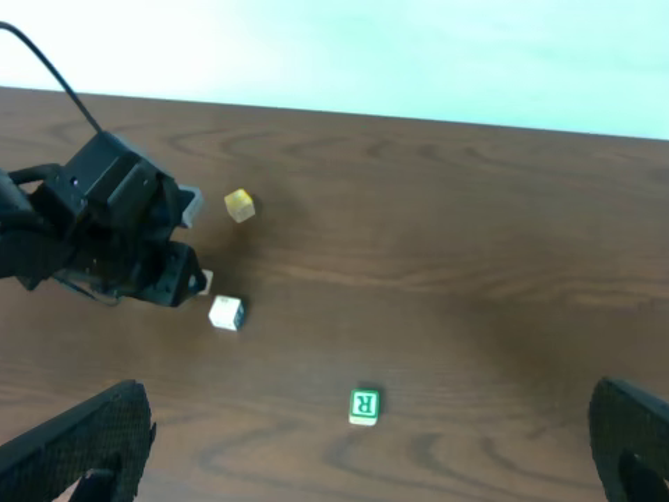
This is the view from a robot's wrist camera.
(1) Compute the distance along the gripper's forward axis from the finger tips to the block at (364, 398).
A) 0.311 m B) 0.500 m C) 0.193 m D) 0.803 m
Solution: A) 0.311 m
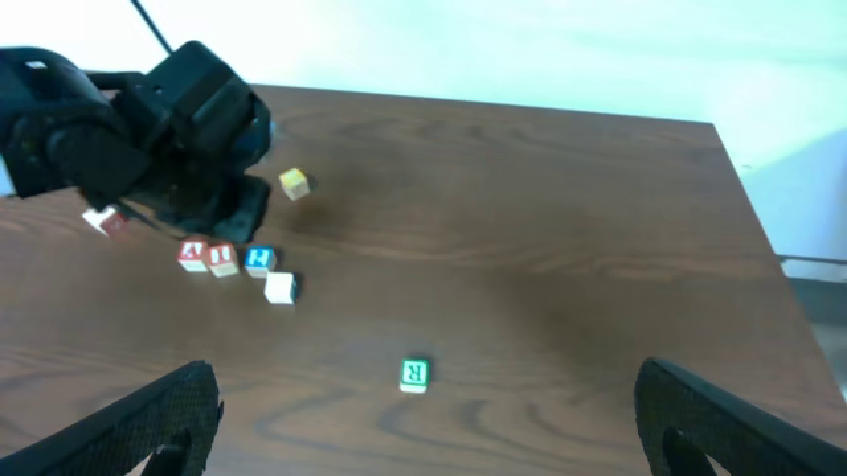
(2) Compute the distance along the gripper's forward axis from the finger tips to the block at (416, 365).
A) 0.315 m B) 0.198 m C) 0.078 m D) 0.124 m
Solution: A) 0.315 m
